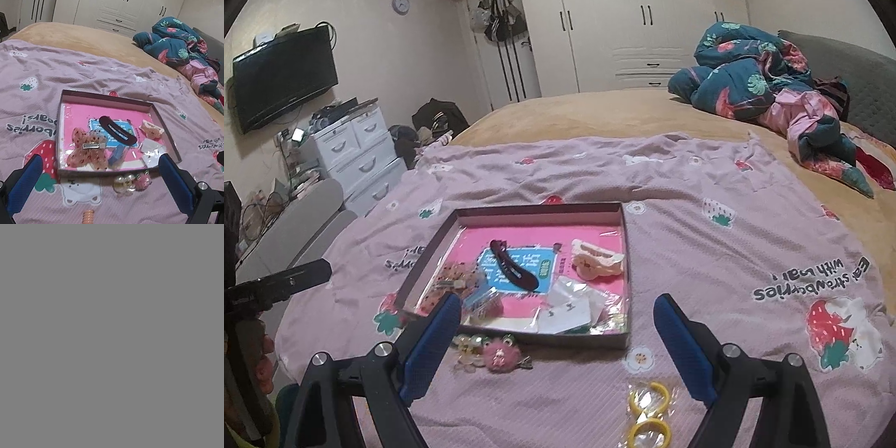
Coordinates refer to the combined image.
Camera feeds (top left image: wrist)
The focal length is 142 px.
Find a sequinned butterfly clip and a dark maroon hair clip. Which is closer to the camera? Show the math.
Sequinned butterfly clip: at (87, 150), depth ~ 28.3 cm
Dark maroon hair clip: at (117, 131), depth ~ 35.1 cm
Comparison: 28.3 < 35.1
Closer: sequinned butterfly clip
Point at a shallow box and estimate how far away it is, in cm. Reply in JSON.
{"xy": [106, 98], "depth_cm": 42.2}
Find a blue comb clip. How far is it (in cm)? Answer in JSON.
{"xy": [117, 155], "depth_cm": 28.2}
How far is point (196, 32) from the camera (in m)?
1.592
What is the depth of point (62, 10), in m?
1.925
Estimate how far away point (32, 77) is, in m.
0.421
